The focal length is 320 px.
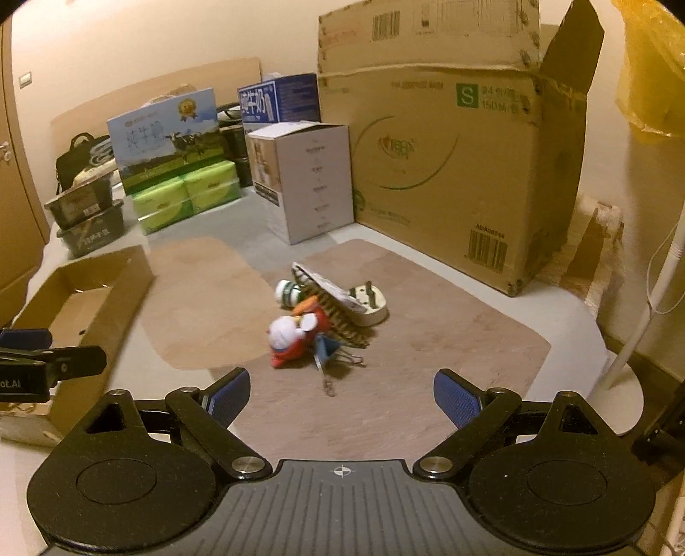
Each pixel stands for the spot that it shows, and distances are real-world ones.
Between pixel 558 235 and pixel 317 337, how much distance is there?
0.419m

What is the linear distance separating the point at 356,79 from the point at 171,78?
62.80 inches

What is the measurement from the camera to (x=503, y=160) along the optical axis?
0.973ft

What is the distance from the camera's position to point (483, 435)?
0.215 feet

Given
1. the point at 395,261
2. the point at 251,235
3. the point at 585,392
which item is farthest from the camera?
the point at 251,235

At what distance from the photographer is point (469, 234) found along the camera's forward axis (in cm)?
38.5

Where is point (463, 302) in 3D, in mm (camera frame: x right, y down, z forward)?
(151, 8, 377)

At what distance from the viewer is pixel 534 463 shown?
2.00 inches

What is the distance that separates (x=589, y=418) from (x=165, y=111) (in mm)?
841

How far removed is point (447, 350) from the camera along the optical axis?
0.319 meters

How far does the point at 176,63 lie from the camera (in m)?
1.295

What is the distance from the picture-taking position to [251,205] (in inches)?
27.39

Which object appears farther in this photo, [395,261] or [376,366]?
[395,261]

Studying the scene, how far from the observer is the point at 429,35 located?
280mm

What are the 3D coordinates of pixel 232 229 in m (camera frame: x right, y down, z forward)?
(-0.215, -0.132, 0.604)

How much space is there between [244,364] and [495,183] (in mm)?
344

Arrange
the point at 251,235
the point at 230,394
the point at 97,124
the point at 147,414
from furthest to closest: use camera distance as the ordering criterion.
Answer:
the point at 97,124 > the point at 251,235 > the point at 230,394 > the point at 147,414

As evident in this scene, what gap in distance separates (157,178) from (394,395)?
71.9cm

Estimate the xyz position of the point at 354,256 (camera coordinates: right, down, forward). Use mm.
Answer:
(21, -58, 481)

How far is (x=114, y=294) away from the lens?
35.4cm

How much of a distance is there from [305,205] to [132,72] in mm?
1687

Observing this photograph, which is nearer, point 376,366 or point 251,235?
point 376,366

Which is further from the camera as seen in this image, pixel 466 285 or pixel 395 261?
pixel 395 261
